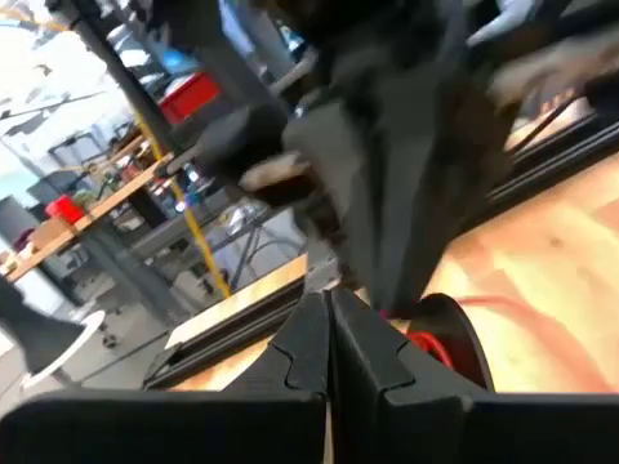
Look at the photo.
Check whether the spot at pixel <383, 380> lies at a greater depth than the spot at pixel <52, 157>.
[A] Yes
[B] No
-> B
Check whether the spot at pixel <232, 334> lies at a greater depth than the spot at pixel <155, 298>.
[A] Yes
[B] No
-> B
Check whether the spot at pixel <240, 348> lies at a greater depth than the spot at pixel <587, 338>.
[A] Yes
[B] No
-> A
Say whether the spot at pixel <319, 227> is located less than 0.6 metres from the camera that shot this.
[A] Yes
[B] No
-> A
dist the spot at pixel <52, 157> to the spot at pixel <155, 298>?
[A] 1.718 metres
[B] 3.168 metres
-> B
What's the 3D distance the spot at pixel <240, 348> to the spot at pixel <319, 227>?
[A] 0.326 metres
[B] 0.204 metres
-> B
